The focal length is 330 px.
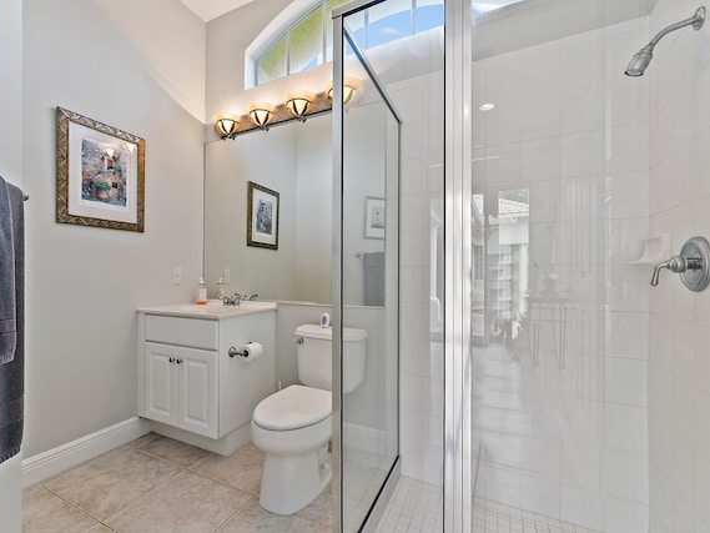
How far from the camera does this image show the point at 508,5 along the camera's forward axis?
51.7 inches

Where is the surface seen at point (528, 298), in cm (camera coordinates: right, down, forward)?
(69, 13, 133)

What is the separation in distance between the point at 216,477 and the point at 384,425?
3.04ft

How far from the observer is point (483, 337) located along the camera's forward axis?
1269mm

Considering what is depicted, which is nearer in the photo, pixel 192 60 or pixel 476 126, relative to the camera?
pixel 476 126

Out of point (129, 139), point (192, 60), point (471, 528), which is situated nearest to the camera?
point (471, 528)

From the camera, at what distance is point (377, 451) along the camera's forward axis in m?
1.42

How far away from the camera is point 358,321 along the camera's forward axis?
4.26ft

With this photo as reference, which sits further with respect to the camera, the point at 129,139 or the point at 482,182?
the point at 129,139

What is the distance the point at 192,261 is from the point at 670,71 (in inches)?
104

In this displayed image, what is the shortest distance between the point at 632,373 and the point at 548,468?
19.0 inches

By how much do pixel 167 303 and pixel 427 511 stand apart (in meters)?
1.95

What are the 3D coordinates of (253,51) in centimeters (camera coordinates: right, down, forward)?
(-76, -161, 247)

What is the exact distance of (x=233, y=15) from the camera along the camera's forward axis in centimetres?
247

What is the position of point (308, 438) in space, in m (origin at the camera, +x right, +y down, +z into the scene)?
(-0.20, 0.75, 1.43)

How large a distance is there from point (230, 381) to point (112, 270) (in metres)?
0.96

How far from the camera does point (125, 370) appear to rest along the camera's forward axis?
198cm

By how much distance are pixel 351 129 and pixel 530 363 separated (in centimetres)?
115

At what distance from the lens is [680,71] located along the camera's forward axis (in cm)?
99

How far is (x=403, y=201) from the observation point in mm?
1564

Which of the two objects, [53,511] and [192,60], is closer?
[53,511]

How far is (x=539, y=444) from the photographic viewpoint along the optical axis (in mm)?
1321

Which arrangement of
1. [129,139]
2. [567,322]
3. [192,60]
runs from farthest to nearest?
1. [192,60]
2. [129,139]
3. [567,322]
